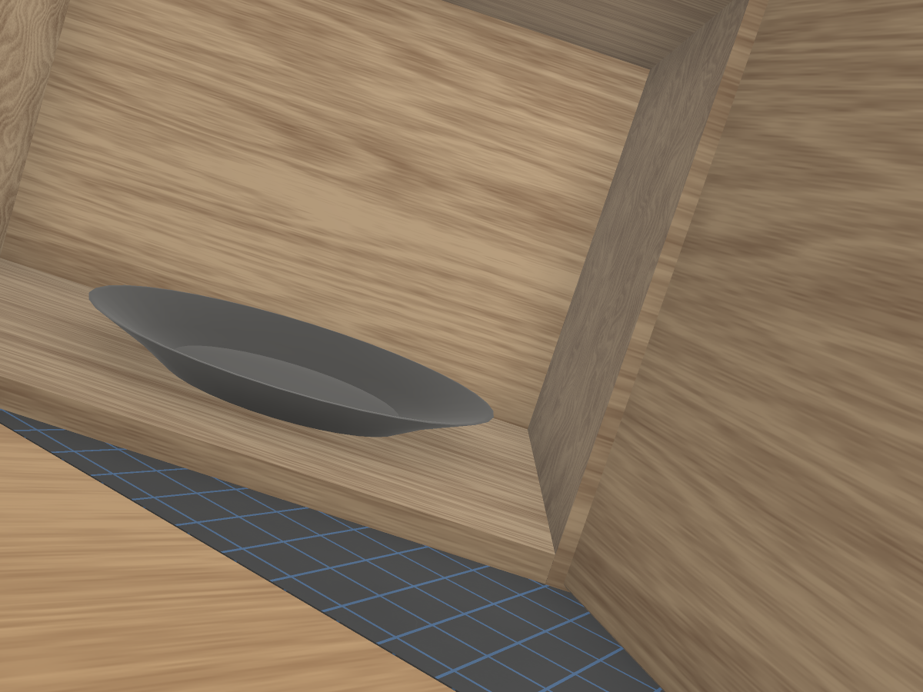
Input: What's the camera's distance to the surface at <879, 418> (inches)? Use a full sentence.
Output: The depth at the surface at <879, 418> is 12.1 in.
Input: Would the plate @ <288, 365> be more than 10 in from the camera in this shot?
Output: Yes
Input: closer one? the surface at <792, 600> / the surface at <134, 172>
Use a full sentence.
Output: Looking at the surface at <792, 600> and the surface at <134, 172>, what sits nearer the lens is the surface at <792, 600>.
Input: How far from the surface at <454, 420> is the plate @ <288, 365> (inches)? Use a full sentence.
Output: From the plate @ <288, 365> to the surface at <454, 420> it is 4.7 in.
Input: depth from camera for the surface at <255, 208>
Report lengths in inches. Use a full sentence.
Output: The z-distance from the camera to the surface at <255, 208> is 27.1 in.
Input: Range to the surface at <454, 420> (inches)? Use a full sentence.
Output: The camera sees the surface at <454, 420> at a depth of 22.2 in.
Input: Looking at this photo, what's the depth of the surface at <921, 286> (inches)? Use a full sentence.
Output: Seen from the camera, the surface at <921, 286> lies at a depth of 12.1 in.
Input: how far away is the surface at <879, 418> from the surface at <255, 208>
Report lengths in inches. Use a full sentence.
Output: The surface at <255, 208> and the surface at <879, 418> are 18.3 in apart.
